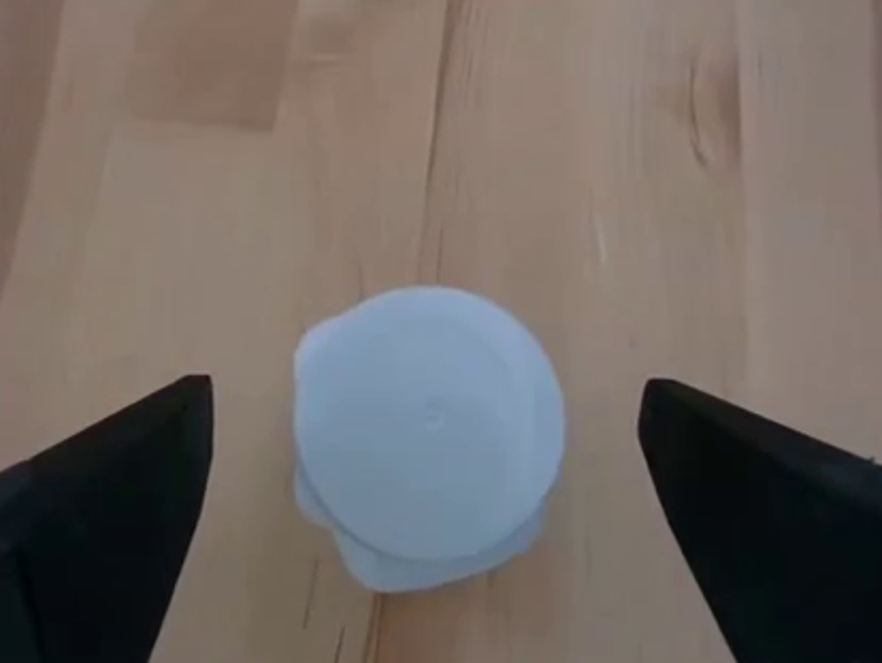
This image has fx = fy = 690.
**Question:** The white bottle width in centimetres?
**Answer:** 3.7 centimetres

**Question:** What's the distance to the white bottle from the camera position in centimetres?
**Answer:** 9.7 centimetres

